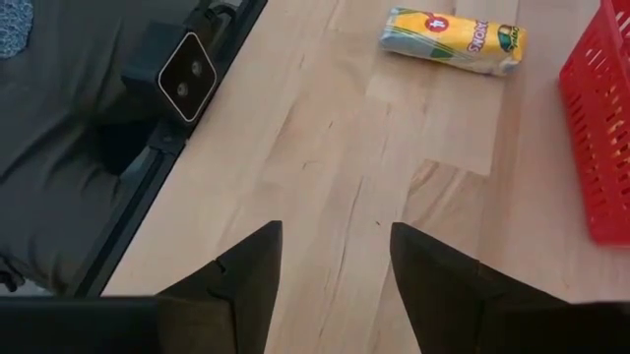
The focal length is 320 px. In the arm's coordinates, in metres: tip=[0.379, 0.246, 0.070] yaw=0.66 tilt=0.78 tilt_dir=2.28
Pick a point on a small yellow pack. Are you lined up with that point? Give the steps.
Small yellow pack: at (477, 45)
Going straight down, the gripper lands at: (335, 269)
Gap right in the picture ≈ 0.097 m
Gap up in the picture ≈ 0.141 m
Picture right, in the arm's axes = (cos(yaw), sin(yaw)) = (cos(0.66), sin(0.66)) = (0.790, 0.613)
Picture up, in the arm's axes = (-sin(yaw), cos(yaw)) = (-0.613, 0.790)
Move = gap right × picture right + gap up × picture up = 0.097 × (0.790, 0.613) + 0.141 × (-0.613, 0.790) = (-0.010, 0.171) m
Goal = tip + move = (0.379, 0.246) + (-0.010, 0.171) = (0.369, 0.417) m
Distance to move = √((-0.010)² + 0.171²) = 0.171 m
Lined up (within 0.02 m)? 0.171 ≥ 0.02, so no
